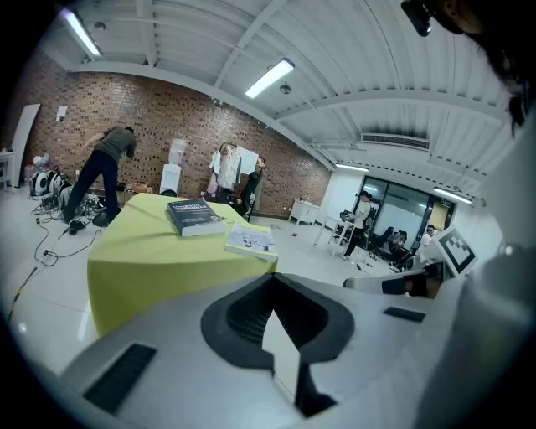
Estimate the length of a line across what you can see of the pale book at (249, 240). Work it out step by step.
Physical span ≈ 18.9 cm
Edge pixels: (229, 235), (275, 247)
Span in the image = √((275 − 229)² + (247 − 235)²) = 48 px
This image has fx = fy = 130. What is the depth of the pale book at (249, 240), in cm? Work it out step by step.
Depth = focal length × physical span / span in the image = 130 × 18.9 / 48 = 51.2 cm
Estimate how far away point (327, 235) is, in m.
3.98
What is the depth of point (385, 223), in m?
3.69
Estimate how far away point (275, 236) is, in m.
2.68
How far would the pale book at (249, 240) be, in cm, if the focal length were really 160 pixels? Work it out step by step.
Depth = focal length × physical span / span in the image = 160 × 18.9 / 48 = 63.0 cm
